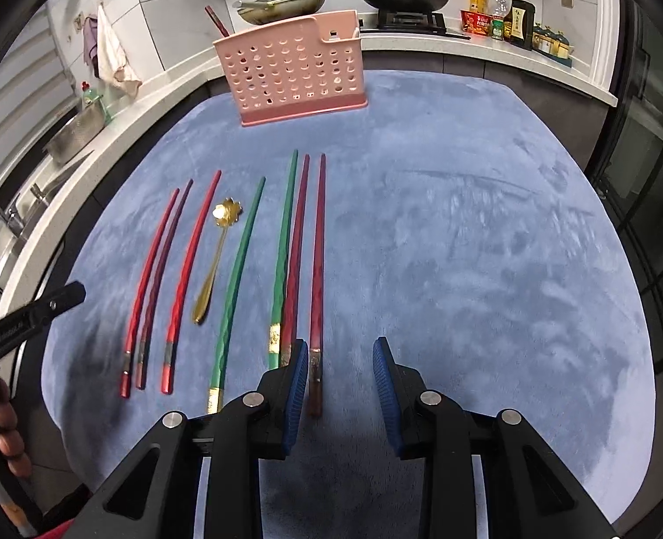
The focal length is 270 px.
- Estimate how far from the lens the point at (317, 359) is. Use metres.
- That's 0.155 metres.
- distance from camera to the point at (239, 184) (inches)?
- It's roughly 10.5 inches from the lens.
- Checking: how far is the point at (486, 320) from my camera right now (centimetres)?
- 15.0 centimetres or so.
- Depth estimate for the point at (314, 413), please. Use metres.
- Its depth is about 0.137 metres.
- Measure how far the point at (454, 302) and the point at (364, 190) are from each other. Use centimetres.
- Roughly 12.4 centimetres in a straight line.
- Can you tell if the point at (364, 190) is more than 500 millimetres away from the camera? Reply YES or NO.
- NO.
